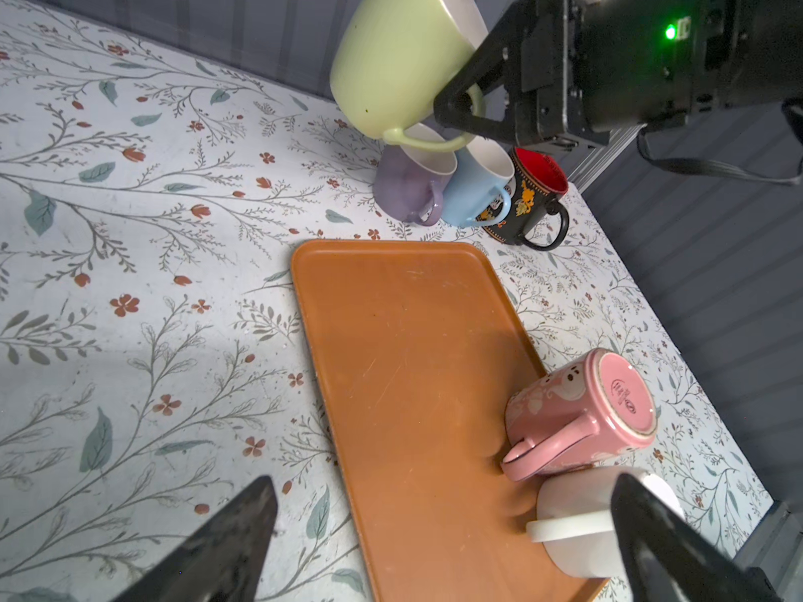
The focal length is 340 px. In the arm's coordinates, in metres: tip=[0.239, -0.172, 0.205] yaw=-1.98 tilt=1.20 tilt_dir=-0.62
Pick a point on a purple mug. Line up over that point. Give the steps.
Purple mug: at (410, 193)
Where the gripper would land: (303, 558)
Gap right in the image ≈ 0.032 m
Gap up in the image ≈ 0.333 m
Image right, in the arm's axes = (cos(yaw), sin(yaw)) = (cos(-1.98), sin(-1.98)) = (-0.398, -0.917)
Image up, in the arm's axes = (-sin(yaw), cos(yaw)) = (0.917, -0.398)
Move = gap right × image right + gap up × image up = 0.032 × (-0.398, -0.917) + 0.333 × (0.917, -0.398) = (0.293, -0.162) m
Target = tip + move = (0.239, -0.172) + (0.293, -0.162) = (0.532, -0.334) m
Distance to move = √(0.293² + (-0.162)²) = 0.335 m
Already lined up (within 0.02 m)? 0.335 ≥ 0.02, so no
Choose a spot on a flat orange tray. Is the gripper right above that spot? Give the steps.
Flat orange tray: at (404, 339)
Where the gripper would land: (303, 558)
Gap right in the image ≈ 0.057 m
Gap up in the image ≈ 0.174 m
Image right, in the arm's axes = (cos(yaw), sin(yaw)) = (cos(-1.98), sin(-1.98)) = (-0.398, -0.917)
Image up, in the arm's axes = (-sin(yaw), cos(yaw)) = (0.917, -0.398)
Move = gap right × image right + gap up × image up = 0.057 × (-0.398, -0.917) + 0.174 × (0.917, -0.398) = (0.137, -0.122) m
Target = tip + move = (0.239, -0.172) + (0.137, -0.122) = (0.376, -0.294) m
Distance to move = √(0.137² + (-0.122)²) = 0.183 m
Lined up (within 0.02 m)? 0.183 ≥ 0.02, so no
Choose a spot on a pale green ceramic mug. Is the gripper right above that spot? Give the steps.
Pale green ceramic mug: at (393, 72)
Where the gripper would land: (303, 558)
Gap right in the image ≈ -0.037 m, ignoring height (the point only appears right of the landing spot because of the viewpoint)
Gap up in the image ≈ 0.227 m
Image right, in the arm's axes = (cos(yaw), sin(yaw)) = (cos(-1.98), sin(-1.98)) = (-0.398, -0.917)
Image up, in the arm's axes = (-sin(yaw), cos(yaw)) = (0.917, -0.398)
Move = gap right × image right + gap up × image up = -0.037 × (-0.398, -0.917) + 0.227 × (0.917, -0.398) = (0.223, -0.056) m
Target = tip + move = (0.239, -0.172) + (0.223, -0.056) = (0.462, -0.228) m
Distance to move = √(0.223² + (-0.056)²) = 0.230 m
Lined up (within 0.02 m)? 0.230 ≥ 0.02, so no
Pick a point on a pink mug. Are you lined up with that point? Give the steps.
Pink mug: at (576, 416)
Where the gripper would land: (303, 558)
Gap right in the image ≈ 0.186 m
Gap up in the image ≈ 0.091 m
Image right, in the arm's axes = (cos(yaw), sin(yaw)) = (cos(-1.98), sin(-1.98)) = (-0.398, -0.917)
Image up, in the arm's axes = (-sin(yaw), cos(yaw)) = (0.917, -0.398)
Move = gap right × image right + gap up × image up = 0.186 × (-0.398, -0.917) + 0.091 × (0.917, -0.398) = (0.009, -0.207) m
Target = tip + move = (0.239, -0.172) + (0.009, -0.207) = (0.248, -0.379) m
Distance to move = √(0.009² + (-0.207)²) = 0.207 m
Lined up (within 0.02 m)? 0.207 ≥ 0.02, so no
